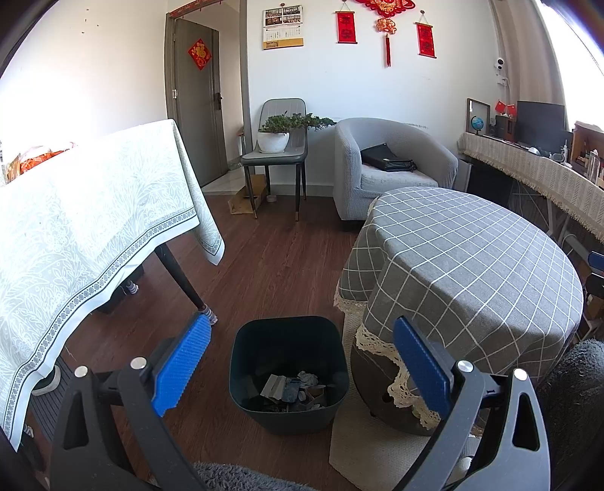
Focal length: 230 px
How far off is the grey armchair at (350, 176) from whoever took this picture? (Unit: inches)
Approximately 44.4 inches
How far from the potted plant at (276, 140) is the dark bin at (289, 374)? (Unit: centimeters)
Approximately 132.8 centimeters
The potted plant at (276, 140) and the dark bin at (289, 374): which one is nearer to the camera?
The dark bin
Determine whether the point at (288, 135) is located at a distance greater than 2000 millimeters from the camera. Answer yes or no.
No
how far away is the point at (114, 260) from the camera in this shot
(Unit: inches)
Approximately 13.4 inches
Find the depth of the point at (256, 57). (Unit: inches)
Approximately 52.7 inches
